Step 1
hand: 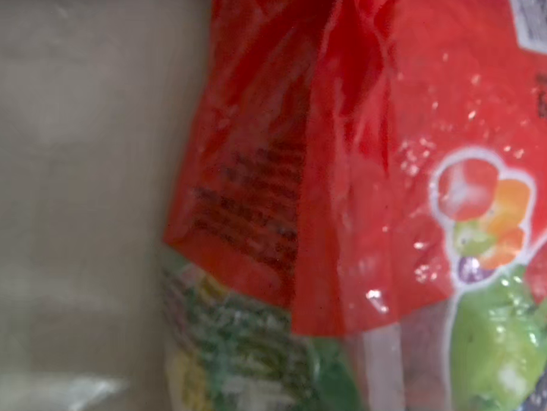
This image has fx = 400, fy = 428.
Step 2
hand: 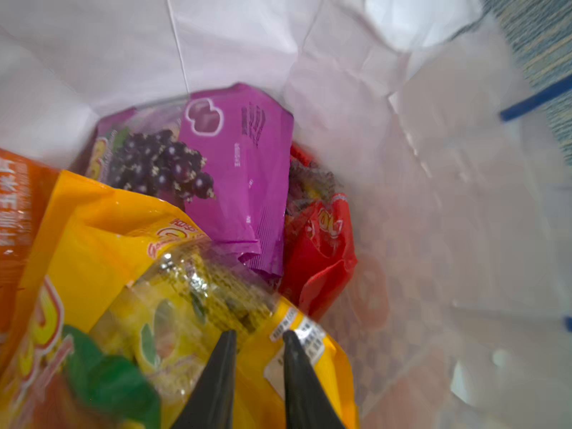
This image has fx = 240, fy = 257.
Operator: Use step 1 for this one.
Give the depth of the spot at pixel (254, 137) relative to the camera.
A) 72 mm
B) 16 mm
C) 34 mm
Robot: A
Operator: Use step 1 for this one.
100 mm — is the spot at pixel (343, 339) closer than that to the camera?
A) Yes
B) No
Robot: A
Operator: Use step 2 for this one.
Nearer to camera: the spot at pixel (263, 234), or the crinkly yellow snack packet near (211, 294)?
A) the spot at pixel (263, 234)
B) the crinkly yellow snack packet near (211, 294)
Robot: B
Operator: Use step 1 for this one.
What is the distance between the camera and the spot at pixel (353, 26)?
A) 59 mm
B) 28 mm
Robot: A
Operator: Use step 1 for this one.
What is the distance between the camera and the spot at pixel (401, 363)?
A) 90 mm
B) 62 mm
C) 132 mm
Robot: B
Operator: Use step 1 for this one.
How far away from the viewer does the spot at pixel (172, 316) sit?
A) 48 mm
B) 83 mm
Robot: B
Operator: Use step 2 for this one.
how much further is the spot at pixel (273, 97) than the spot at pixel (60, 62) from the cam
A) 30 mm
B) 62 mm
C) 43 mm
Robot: B
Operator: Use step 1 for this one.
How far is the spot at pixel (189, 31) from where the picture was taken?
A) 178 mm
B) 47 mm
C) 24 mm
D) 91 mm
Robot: D
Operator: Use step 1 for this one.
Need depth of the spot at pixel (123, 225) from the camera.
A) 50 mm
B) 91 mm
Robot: B
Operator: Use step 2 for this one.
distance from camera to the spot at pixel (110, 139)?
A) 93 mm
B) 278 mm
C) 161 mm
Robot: C
